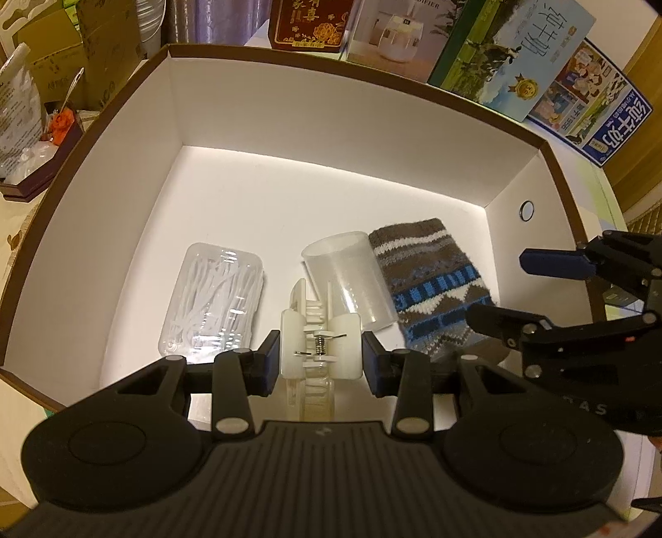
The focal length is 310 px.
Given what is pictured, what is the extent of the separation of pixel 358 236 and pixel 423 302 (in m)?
0.071

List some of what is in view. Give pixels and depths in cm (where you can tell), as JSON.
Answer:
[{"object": "clear plastic cup", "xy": [352, 281]}, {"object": "big white box", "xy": [290, 123], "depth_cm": 24.6}, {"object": "white hair clip", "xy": [319, 344], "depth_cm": 13.7}, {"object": "clear plastic case", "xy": [213, 297]}, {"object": "knitted sock", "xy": [430, 289], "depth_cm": 22.7}]

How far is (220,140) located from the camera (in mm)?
268

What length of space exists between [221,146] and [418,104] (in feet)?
0.607

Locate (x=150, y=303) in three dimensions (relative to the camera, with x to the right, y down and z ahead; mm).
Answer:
(-131, 31, 207)

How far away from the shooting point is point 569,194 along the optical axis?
187 millimetres

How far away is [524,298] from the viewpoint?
231mm

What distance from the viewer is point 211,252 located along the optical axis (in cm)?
20.5

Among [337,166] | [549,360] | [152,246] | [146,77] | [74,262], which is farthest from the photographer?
[337,166]

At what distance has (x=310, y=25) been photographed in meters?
0.348

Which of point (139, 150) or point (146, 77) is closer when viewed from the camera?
point (146, 77)

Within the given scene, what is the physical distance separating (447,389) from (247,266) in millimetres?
157

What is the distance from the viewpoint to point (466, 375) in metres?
0.079

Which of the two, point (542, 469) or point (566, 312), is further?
point (566, 312)

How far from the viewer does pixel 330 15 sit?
0.337 m

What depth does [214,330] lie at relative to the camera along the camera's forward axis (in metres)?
0.187

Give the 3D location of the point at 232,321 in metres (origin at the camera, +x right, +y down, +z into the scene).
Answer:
(-0.059, 0.038, 0.193)

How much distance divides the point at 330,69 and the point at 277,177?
113 millimetres
